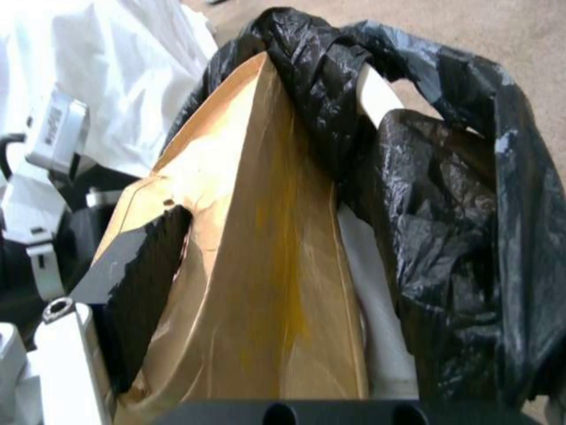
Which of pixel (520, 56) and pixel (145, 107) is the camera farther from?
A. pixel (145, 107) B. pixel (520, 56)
B
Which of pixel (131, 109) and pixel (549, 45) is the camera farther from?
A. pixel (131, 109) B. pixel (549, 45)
B
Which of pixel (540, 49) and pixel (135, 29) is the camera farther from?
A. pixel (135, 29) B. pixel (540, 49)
B
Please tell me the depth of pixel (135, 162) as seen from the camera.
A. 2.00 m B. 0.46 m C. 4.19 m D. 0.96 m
B
